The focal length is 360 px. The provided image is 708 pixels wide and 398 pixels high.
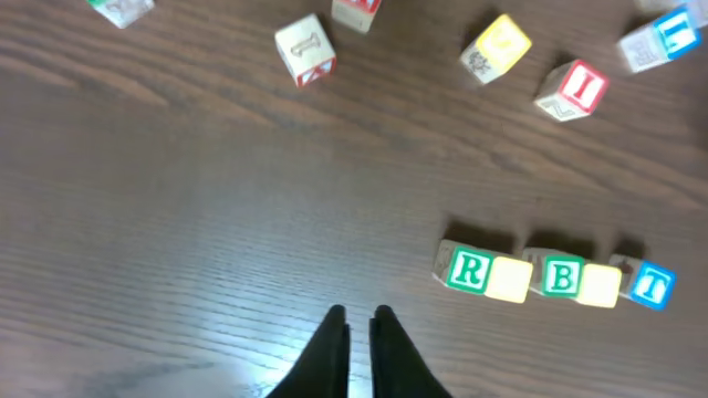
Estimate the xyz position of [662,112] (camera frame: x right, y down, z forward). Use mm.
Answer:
(251, -72, 293)

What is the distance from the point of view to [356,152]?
0.876ft

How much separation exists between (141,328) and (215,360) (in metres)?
0.06

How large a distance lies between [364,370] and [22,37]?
1.098 ft

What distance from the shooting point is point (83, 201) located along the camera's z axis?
0.813ft

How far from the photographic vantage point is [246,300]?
26.4 centimetres

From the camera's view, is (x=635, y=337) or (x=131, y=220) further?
(x=635, y=337)

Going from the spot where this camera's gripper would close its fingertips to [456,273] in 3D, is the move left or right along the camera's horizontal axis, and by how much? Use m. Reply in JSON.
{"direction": "right", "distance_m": 0.070}

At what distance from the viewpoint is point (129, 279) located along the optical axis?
254 millimetres

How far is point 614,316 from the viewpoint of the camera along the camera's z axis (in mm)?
299

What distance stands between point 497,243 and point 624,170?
0.407 feet

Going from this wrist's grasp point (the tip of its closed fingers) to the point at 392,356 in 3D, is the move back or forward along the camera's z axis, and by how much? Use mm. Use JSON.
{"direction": "back", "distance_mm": 29}

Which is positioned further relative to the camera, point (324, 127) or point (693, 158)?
point (693, 158)

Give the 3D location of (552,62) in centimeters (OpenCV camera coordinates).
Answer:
(15.4, -10.8, 28.0)

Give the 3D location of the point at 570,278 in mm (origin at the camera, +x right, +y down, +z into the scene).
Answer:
(154, 57, 258)

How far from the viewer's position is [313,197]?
266 millimetres

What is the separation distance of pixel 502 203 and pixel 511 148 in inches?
1.72

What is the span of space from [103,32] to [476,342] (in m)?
0.35

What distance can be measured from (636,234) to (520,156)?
124 mm

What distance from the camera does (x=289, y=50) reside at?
0.23 metres

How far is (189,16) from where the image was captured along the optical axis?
0.815ft

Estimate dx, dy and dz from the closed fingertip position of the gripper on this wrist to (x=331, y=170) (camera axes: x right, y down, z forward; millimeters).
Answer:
(-18, -55, 171)

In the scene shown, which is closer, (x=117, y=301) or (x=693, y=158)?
(x=117, y=301)

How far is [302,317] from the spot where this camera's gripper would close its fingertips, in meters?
0.19

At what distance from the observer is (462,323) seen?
28.5 centimetres
